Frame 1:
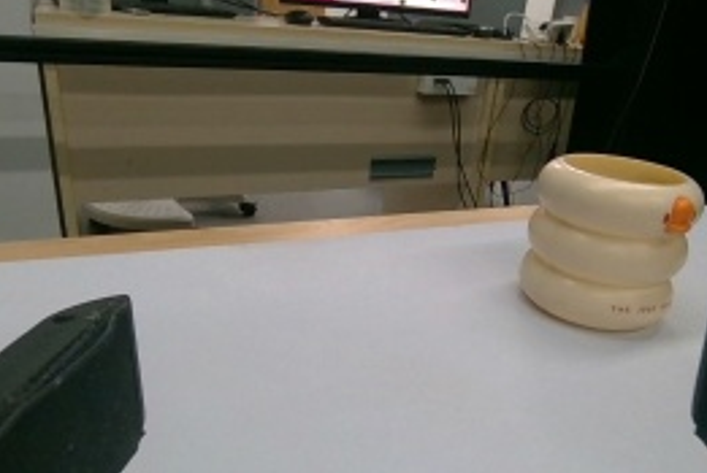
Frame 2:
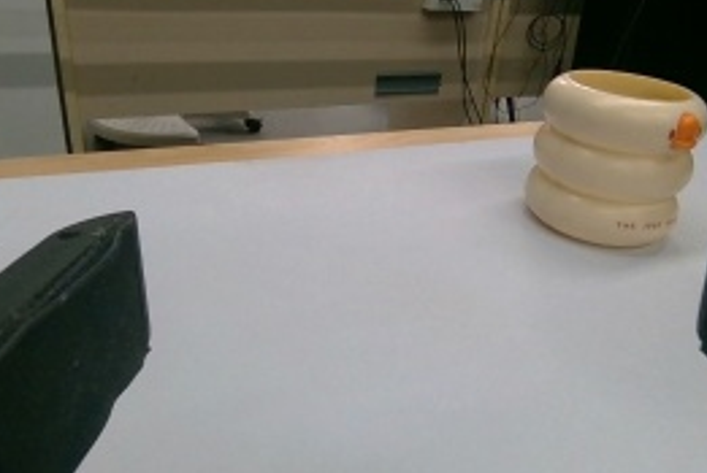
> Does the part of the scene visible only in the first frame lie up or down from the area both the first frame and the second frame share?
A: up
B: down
A
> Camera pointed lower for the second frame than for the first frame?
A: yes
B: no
A
